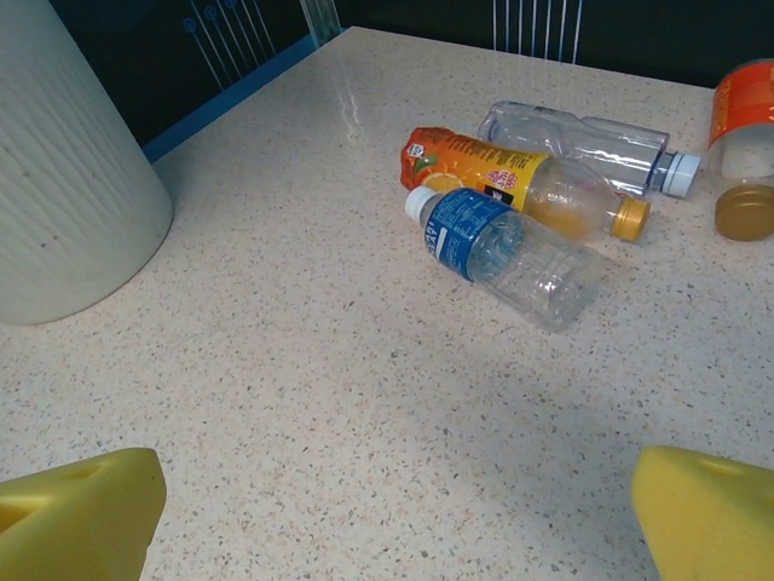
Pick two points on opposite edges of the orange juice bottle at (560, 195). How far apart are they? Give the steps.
True size ≈ 20.1 cm
Opposite edges: (404, 148), (645, 221)
Apparent size = √((645 - 404)² + (221 - 148)²) = 252 px
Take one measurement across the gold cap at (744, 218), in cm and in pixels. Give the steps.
True size ≈ 4.1 cm
Opposite edges: (744, 185), (744, 240)
Apparent size = 240 - 185 = 55 px
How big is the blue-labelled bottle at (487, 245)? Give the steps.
True size ≈ 16.2 cm
Opposite edges: (406, 202), (589, 300)
Apparent size = √((589 - 406)² + (300 - 202)²) = 208 px
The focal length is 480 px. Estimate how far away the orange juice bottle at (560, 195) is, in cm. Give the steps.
Depth = focal length · true size / apparent size = 480 · 20.1 / 252 = 38.3 cm
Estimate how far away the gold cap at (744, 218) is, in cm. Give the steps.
Depth = focal length · true size / apparent size = 480 · 4.1 / 55 = 35.8 cm
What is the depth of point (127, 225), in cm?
45.3
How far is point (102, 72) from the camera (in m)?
0.590
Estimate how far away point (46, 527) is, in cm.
6.4
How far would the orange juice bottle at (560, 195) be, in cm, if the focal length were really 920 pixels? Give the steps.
Depth = focal length · true size / apparent size = 920 · 20.1 / 252 = 73.4 cm
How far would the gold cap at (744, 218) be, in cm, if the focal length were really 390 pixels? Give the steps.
Depth = focal length · true size / apparent size = 390 · 4.1 / 55 = 29.1 cm
